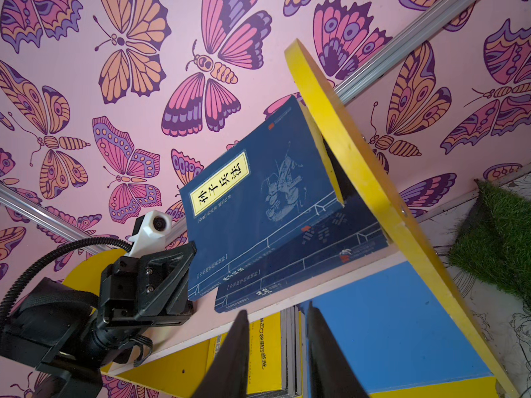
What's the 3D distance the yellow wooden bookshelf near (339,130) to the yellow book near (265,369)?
430mm

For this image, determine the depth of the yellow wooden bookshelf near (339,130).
125mm

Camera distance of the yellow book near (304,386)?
399mm

